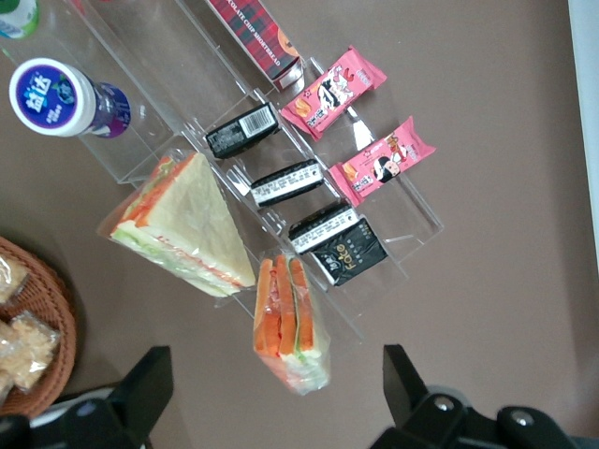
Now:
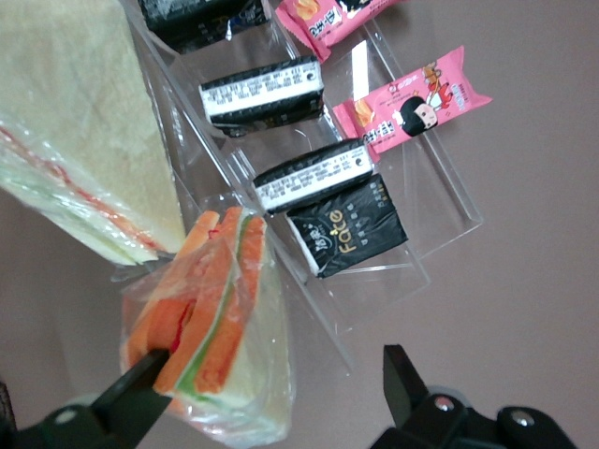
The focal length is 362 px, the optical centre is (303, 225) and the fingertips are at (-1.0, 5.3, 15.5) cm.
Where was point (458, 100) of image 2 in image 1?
[411, 155]
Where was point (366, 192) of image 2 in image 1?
[357, 230]
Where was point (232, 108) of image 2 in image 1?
[270, 196]
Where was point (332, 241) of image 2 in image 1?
[340, 263]
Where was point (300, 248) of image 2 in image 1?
[321, 269]
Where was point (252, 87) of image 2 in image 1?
[280, 183]
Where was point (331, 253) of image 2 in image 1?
[341, 270]
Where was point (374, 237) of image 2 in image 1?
[366, 257]
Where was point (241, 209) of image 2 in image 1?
[284, 255]
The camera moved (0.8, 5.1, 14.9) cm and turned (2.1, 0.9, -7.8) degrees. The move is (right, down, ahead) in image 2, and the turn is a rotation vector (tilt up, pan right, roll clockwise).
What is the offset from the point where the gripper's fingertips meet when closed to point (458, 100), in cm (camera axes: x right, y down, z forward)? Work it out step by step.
In image 1: (411, 155)
Lens distortion: small
With the camera's turn undone = (411, 155) rotated by (-2.1, -0.9, 7.8) degrees = (412, 184)
Parallax in y = 184 - 100 = 84 px
Pixels from centre = 184 - 225 = -41 px
Depth = (focal length × move down - pixels from centre × move ahead) / parallax = (362 × 5.1 - (-41) × 14.9) / 84 = (1846.2 - (-610.9)) / 84 = 2457.1 / 84 = 29.3 cm
Right of the camera = (x - centre x) × depth / focal length = (458 - 303) × 29.3 / 362 = 12.5 cm
Down from the camera = (y - centre y) × depth / focal length = (100 - 225) × 29.3 / 362 = -10.1 cm
Offset = (right, down, depth) - fingertips = (12.5, -10.1, 29.3) - (-1.0, 5.3, 15.5) = (13.5, -15.4, 13.8) cm
Between the fingers? no
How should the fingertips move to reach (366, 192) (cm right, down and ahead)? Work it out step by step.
In image 1: (357, 230)
Lens distortion: small
With the camera's turn undone = (357, 230) rotated by (-2.1, -0.9, 7.8) degrees = (349, 250)
Parallax in y = 250 - 192 = 58 px
Pixels from centre = 250 - 225 = 25 px
Depth = (focal length × move down - pixels from centre × move ahead) / parallax = (362 × 5.1 - 25 × 14.9) / 58 = (1846.2 - 372.5) / 58 = 1473.7 / 58 = 25.4 cm
Right of the camera = (x - centre x) × depth / focal length = (366 - 303) × 25.4 / 362 = 4.4 cm
Down from the camera = (y - centre y) × depth / focal length = (192 - 225) × 25.4 / 362 = -2.3 cm
Offset = (right, down, depth) - fingertips = (4.4, -2.3, 25.4) - (-1.0, 5.3, 15.5) = (5.4, -7.6, 9.9) cm
Between the fingers? no
